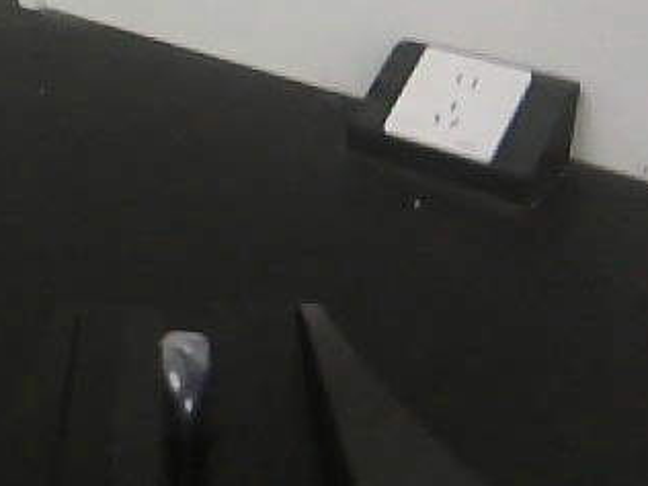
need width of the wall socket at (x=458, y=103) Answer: Roughly 8.4 centimeters.
